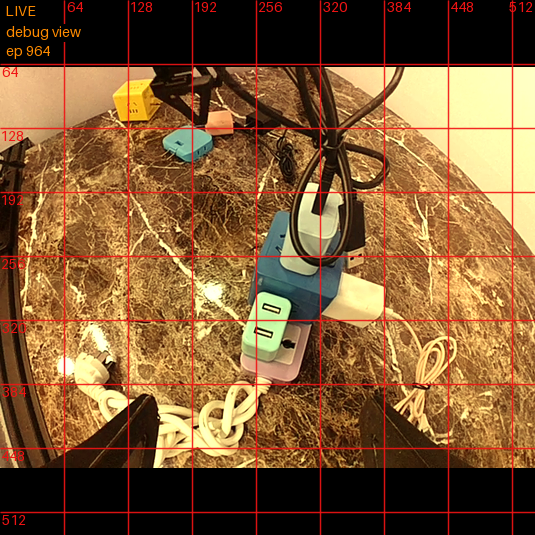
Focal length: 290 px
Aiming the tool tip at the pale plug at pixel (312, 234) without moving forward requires 2.8 cm to the right and 3.8 cm up.
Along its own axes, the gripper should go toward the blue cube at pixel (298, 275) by 2.5 cm to the right and 0.1 cm up.
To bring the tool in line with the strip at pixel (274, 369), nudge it right.
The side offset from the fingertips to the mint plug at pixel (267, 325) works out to 0.5 cm to the right.
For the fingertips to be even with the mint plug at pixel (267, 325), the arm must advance 9.2 cm.
